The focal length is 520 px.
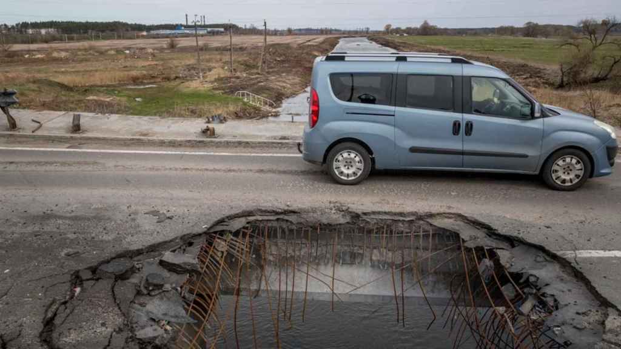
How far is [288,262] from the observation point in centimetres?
611

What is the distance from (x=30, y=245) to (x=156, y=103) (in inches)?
609

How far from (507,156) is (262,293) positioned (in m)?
4.71

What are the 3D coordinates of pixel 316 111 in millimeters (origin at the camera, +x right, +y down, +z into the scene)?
(92, -1005, 8328)

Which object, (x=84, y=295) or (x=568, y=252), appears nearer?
(x=84, y=295)

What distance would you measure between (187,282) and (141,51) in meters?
74.3

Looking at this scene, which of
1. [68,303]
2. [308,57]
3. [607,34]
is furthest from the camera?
[308,57]

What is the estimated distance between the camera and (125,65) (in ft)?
156

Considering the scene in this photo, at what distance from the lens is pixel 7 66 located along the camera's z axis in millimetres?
46406

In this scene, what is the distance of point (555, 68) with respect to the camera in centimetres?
4581

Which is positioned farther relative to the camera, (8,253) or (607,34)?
(607,34)

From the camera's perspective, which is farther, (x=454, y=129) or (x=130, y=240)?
(x=454, y=129)

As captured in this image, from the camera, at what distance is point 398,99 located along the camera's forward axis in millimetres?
8273

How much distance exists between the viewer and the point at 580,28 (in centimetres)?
3716

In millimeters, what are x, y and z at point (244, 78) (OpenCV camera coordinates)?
(-4473, -6475, 35031)

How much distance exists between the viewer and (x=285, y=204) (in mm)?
7527

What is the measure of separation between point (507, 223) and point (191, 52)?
7099 cm

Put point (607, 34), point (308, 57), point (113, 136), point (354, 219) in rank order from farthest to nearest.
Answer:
point (308, 57) → point (607, 34) → point (113, 136) → point (354, 219)

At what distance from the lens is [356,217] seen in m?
7.08

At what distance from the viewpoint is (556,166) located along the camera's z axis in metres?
8.14

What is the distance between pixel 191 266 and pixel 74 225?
6.90 feet

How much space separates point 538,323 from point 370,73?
476 centimetres

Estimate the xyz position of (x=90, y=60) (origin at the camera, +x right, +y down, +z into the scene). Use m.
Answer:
(-24.29, -12.60, 57.31)
